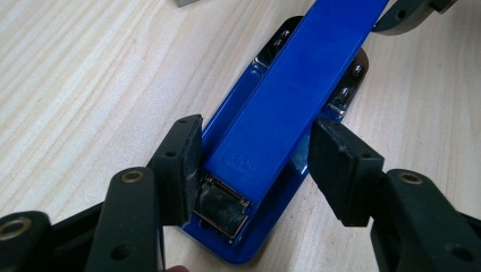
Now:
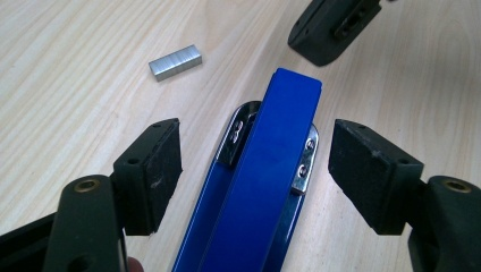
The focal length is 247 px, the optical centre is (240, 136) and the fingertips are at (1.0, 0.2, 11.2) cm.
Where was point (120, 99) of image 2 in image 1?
[137, 23]
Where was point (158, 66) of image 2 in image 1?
out of view
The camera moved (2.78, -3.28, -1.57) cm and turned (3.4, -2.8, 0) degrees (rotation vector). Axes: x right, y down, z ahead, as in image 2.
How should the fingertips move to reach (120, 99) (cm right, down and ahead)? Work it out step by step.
Match in image 1: (137, 23)
Lens distortion: small
Without the rotation = (137, 23) rotated by (-3.4, 2.8, 0) degrees = (153, 42)
Shift in y = 42 - 99 = -57 px
Pixels from centre = 42 - 136 = -94 px
Depth = (focal length · move down - pixels from centre · move ahead) / shift = (247 · (-3.28) - (-94) · (-1.57)) / (-57) = (-810.16 - 147.58) / (-57) = -957.74 / (-57) = 16.8 cm
Right of the camera = (x - centre x) · depth / focal length = (120 - 240) · 16.8 / 247 = -8.2 cm
Down from the camera = (y - centre y) · depth / focal length = (99 - 136) · 16.8 / 247 = -2.5 cm
Offset = (right, down, depth) - fingertips = (-8.2, -2.5, 16.8) - (1.0, 0.2, 11.2) = (-9.2, -2.7, 5.6) cm
Between the fingers? no
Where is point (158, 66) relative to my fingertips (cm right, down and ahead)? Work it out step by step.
Match in image 1: out of view, so can't triangulate
Depth by eye ≈ 17.1 cm
Right of the camera = (x - centre x) · depth / focal length = (158 - 240) · 17.1 / 247 = -5.7 cm
Down from the camera = (y - centre y) · depth / focal length = (66 - 136) · 17.1 / 247 = -4.8 cm
Offset = (right, down, depth) - fingertips = (-5.7, -4.8, 17.1) - (1.0, 0.2, 11.2) = (-6.7, -5.0, 5.9) cm
Between the fingers? no
